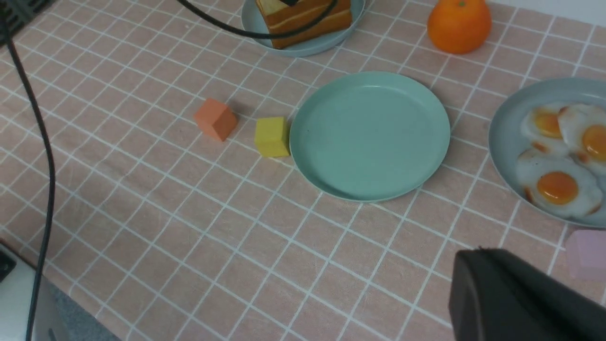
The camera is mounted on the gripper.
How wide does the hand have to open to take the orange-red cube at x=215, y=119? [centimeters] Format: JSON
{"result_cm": 4.7}
